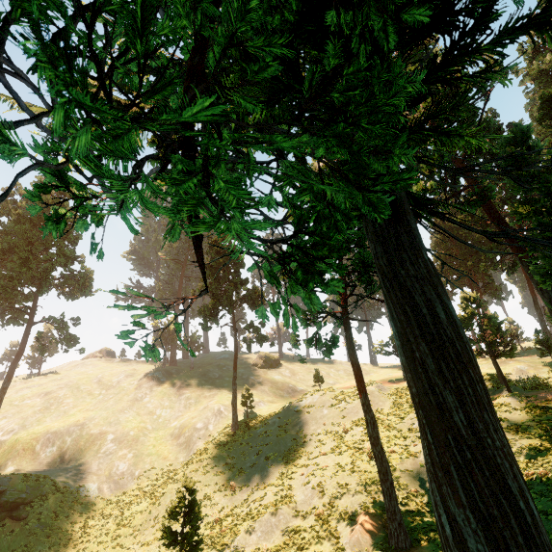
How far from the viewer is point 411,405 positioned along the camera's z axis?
2784cm

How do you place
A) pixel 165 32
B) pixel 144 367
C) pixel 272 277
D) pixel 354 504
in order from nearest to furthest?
pixel 165 32, pixel 272 277, pixel 354 504, pixel 144 367

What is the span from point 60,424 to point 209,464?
2445cm

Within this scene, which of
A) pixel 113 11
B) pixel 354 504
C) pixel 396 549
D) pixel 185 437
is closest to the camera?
pixel 113 11

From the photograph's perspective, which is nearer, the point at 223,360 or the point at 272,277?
the point at 272,277

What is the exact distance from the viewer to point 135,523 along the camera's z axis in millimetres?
24681

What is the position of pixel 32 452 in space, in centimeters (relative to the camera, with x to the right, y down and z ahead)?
(-2794, 2015, 3506)

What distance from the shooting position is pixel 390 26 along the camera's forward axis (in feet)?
10.2

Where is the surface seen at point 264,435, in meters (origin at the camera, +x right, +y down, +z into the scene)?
(-1.16, 15.31, 30.04)

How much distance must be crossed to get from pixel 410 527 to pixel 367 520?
1921 millimetres

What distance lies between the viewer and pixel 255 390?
49.1 metres

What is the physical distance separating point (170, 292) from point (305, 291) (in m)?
73.5

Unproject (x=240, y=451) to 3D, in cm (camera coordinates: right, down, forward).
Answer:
(-339, 1641, 2933)

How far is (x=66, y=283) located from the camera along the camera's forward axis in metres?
38.9

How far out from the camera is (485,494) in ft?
17.6

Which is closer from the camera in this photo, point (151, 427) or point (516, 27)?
point (516, 27)

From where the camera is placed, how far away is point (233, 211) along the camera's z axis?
1.17m

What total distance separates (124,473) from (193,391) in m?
16.7

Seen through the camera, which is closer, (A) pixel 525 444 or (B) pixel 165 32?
(B) pixel 165 32

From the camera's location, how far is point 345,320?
1803 centimetres

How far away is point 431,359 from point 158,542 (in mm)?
25789

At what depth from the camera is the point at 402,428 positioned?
2358cm

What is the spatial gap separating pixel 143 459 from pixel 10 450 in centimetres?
1651
